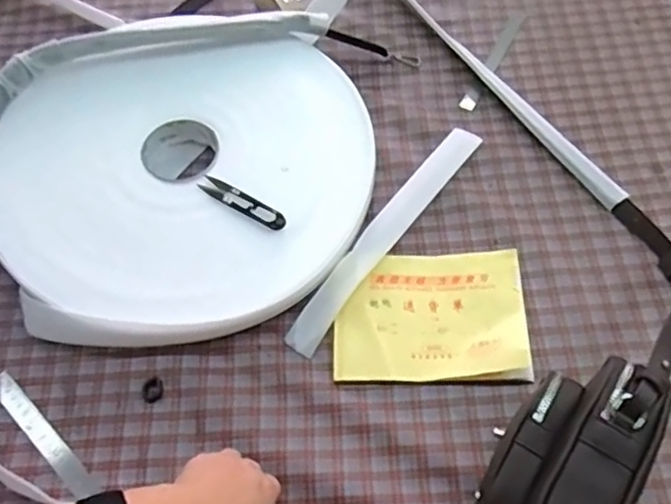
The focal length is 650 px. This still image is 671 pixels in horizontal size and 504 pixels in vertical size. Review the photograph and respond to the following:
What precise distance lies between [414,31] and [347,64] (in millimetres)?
99

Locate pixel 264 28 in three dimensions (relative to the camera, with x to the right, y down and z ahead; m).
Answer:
(-0.082, -0.257, 0.751)

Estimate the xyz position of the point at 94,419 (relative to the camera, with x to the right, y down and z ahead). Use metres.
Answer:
(-0.214, 0.149, 0.579)

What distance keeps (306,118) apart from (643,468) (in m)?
0.465

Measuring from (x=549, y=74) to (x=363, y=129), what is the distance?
0.813 ft

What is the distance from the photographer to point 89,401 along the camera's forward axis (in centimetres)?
58.7

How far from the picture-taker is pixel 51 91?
0.716m

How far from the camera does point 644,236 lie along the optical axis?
653mm

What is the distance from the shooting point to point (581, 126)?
73.2cm

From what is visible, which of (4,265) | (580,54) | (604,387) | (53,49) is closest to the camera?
(604,387)

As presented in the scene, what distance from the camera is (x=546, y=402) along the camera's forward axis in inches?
18.11

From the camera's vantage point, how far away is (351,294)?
620 mm

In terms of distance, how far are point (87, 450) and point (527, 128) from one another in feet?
1.827

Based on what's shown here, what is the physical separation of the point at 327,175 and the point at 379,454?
27.6 centimetres

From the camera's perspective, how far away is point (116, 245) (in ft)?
2.073

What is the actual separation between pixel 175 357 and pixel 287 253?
141 millimetres

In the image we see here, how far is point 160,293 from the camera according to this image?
595mm

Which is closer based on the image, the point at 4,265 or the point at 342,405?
the point at 342,405

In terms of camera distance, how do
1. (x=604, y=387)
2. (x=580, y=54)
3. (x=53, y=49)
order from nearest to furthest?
(x=604, y=387), (x=53, y=49), (x=580, y=54)

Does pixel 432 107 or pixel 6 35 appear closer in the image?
pixel 432 107

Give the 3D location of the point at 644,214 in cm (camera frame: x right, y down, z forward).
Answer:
(31.6, -3.8, 66.7)

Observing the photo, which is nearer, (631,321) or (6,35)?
(631,321)

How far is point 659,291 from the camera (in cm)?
62.4
